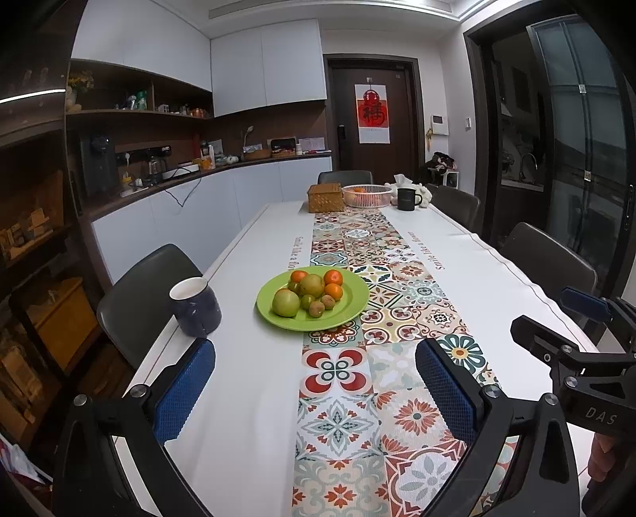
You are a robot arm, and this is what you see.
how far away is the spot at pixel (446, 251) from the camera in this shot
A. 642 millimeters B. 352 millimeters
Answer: A
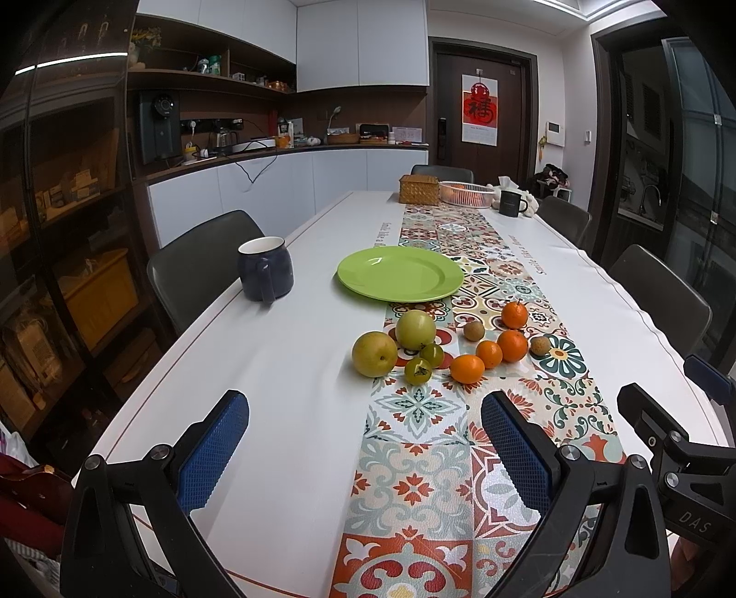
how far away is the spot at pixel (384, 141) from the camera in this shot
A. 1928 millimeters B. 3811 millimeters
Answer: A
